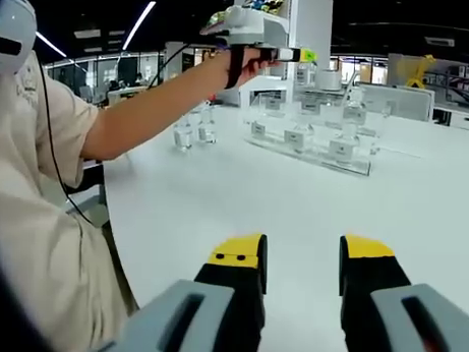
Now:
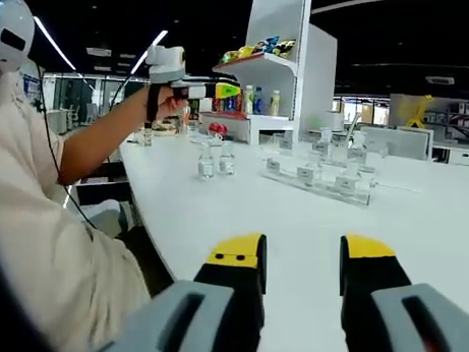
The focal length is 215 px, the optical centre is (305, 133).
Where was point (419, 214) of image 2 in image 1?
[428, 187]
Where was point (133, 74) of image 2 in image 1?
[125, 50]
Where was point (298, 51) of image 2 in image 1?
[289, 7]
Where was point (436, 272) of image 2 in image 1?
[453, 272]
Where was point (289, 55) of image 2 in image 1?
[279, 11]
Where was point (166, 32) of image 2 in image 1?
[154, 2]
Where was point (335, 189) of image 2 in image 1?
[329, 156]
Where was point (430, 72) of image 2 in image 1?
[430, 33]
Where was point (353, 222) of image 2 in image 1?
[351, 196]
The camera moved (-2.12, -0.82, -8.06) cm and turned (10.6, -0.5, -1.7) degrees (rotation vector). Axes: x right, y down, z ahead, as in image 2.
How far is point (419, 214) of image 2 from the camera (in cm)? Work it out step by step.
In image 1: (428, 187)
Lens distortion: too large to triangulate
Estimated depth ≈ 38.8 cm
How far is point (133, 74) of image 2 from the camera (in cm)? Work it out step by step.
In image 1: (125, 50)
Lens distortion: too large to triangulate
Estimated depth ≈ 498.7 cm
